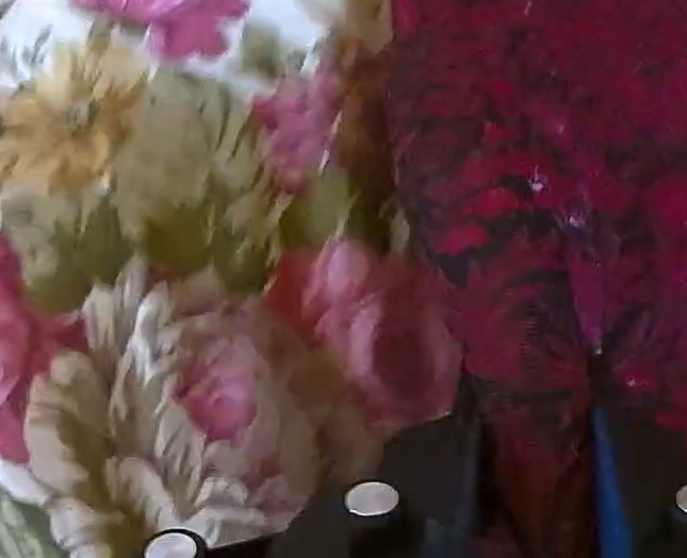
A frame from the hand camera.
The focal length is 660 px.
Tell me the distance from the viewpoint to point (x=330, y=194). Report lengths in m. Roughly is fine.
0.15 m

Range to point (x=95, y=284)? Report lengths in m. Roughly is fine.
0.13 m

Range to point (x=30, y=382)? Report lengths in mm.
119 mm

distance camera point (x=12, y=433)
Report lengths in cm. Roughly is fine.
11 cm

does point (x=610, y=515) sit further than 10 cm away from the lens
Nope

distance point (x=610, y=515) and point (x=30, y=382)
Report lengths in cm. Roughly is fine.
11 cm

